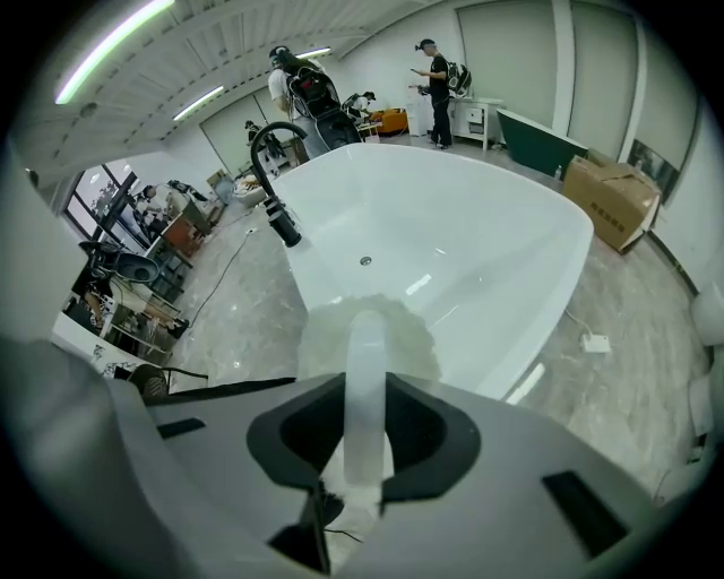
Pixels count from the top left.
**How far is pixel 372,156 from me, looking through this camera? Use millimetres.**
~907 mm.

**Which is closer to the camera if you compare pixel 455,210 and pixel 316,205?**
Pixel 455,210.

**the depth at pixel 252,269? Use millimetres.**
~1426 mm.

**distance camera pixel 292,312
Use millimetres.**
~1020 mm.

**i need the depth for pixel 241,366
Use millimetres.**
~894 mm.

**Tell me the distance between the camera and pixel 368,184. Use millimetres.**
~1107 mm.

